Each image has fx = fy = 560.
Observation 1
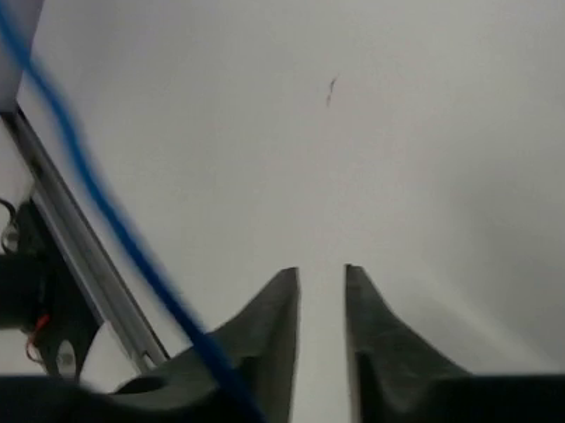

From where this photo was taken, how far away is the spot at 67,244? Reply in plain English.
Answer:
By my estimate, the spot at 67,244 is 0.466 meters from the camera.
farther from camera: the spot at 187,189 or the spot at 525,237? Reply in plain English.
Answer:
Depth comparison of the spot at 187,189 and the spot at 525,237: the farther is the spot at 187,189.
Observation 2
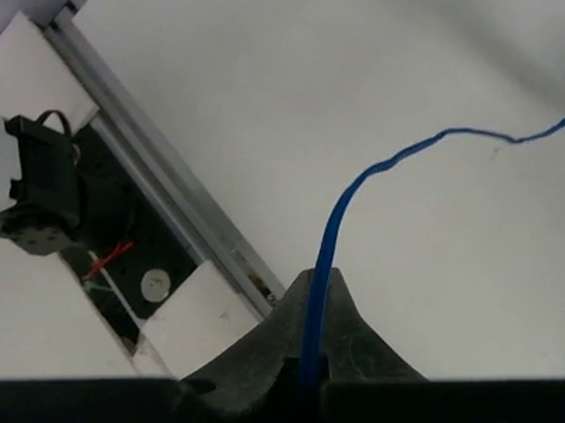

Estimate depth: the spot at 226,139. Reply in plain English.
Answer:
Seen from the camera, the spot at 226,139 lies at a depth of 0.493 meters.
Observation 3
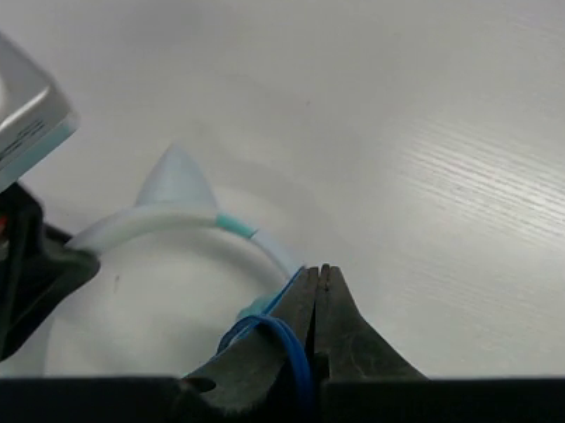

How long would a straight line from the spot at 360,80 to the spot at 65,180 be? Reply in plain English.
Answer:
Going straight from the spot at 360,80 to the spot at 65,180 covers 0.223 meters.
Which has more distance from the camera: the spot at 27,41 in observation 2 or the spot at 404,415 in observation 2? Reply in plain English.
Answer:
Of the spot at 404,415 in observation 2 and the spot at 27,41 in observation 2, the one sitting further away is the spot at 27,41 in observation 2.
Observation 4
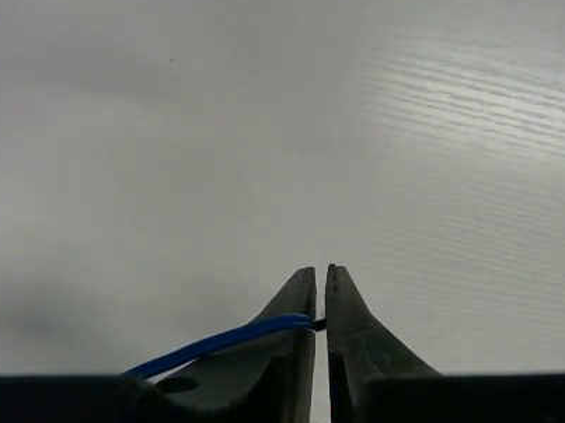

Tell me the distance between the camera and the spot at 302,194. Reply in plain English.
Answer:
The spot at 302,194 appears at a camera distance of 0.285 meters.
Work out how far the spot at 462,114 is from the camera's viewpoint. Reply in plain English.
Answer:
The distance from the camera to the spot at 462,114 comes out to 0.271 meters.
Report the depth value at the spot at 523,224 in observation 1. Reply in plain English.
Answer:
The camera sees the spot at 523,224 in observation 1 at a depth of 0.178 meters.
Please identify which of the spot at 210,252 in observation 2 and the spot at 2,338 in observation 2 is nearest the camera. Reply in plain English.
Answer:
Of the spot at 210,252 in observation 2 and the spot at 2,338 in observation 2, the one in front from the camera's view is the spot at 210,252 in observation 2.
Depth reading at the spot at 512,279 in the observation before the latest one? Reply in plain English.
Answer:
Along the camera's viewing axis, the spot at 512,279 in the observation before the latest one is 0.358 meters out.
